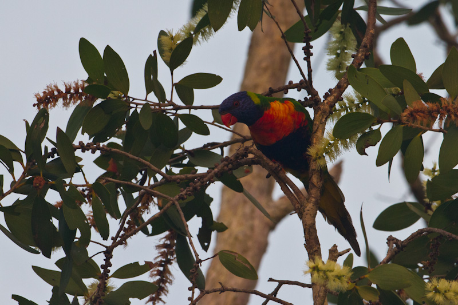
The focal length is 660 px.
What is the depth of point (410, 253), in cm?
74.4
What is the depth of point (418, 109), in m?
0.626
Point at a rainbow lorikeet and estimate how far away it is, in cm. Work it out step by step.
Location: (288, 147)
Endpoints: (243, 91), (360, 254)
Apparent size = √((360 − 243)² + (254 − 91)²) = 201 px
Real size ≈ 29.3 cm
Depth = focal length × real size ÷ apparent size = 660 × 29.3 ÷ 201 = 96.2 cm
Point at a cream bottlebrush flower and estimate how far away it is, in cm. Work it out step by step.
Location: (340, 47)
Endpoints: (336, 73), (339, 20)
Apparent size = √((339 − 336)² + (73 − 20)²) = 53 px
Real size ≈ 6.3 cm
Depth = focal length × real size ÷ apparent size = 660 × 6.3 ÷ 53 = 78.5 cm
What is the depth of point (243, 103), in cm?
96.0
